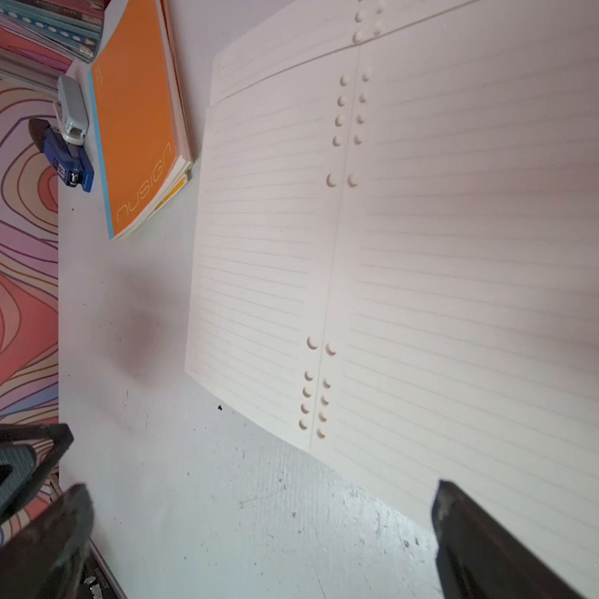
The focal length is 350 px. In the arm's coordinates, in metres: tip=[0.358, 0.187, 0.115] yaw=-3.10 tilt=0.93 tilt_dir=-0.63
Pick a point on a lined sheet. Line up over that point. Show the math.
Lined sheet: pixel (269, 204)
Where the gripper would land: (427, 429)
Error right in the image ≈ -0.101 m
Error up in the image ≈ 0.123 m
Image right, in the arm's axes = (cos(yaw), sin(yaw)) = (cos(-3.10), sin(-3.10)) = (-0.999, -0.042)
Image up, in the arm's axes = (-sin(yaw), cos(yaw)) = (0.042, -0.999)
Move = error right · image right + error up · image up = -0.101 · (-0.999, -0.042) + 0.123 · (0.042, -0.999) = (0.106, -0.119) m
Goal = tip + move = (0.358, 0.187) + (0.106, -0.119) = (0.464, 0.068) m
Distance to move = √(0.106² + (-0.119)²) = 0.159 m
Lined up before the move (within 0.02 m)? 0.159 ≥ 0.02, so no
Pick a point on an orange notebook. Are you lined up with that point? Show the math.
Orange notebook: pixel (143, 147)
Where the gripper would land: (427, 429)
Error right in the image ≈ -0.258 m
Error up in the image ≈ 0.209 m
Image right, in the arm's axes = (cos(yaw), sin(yaw)) = (cos(-3.10), sin(-3.10)) = (-0.999, -0.042)
Image up, in the arm's axes = (-sin(yaw), cos(yaw)) = (0.042, -0.999)
Move = error right · image right + error up · image up = -0.258 · (-0.999, -0.042) + 0.209 · (0.042, -0.999) = (0.267, -0.198) m
Goal = tip + move = (0.358, 0.187) + (0.267, -0.198) = (0.625, -0.011) m
Distance to move = √(0.267² + (-0.198)²) = 0.332 m
Lined up (within 0.02 m)? 0.332 ≥ 0.02, so no
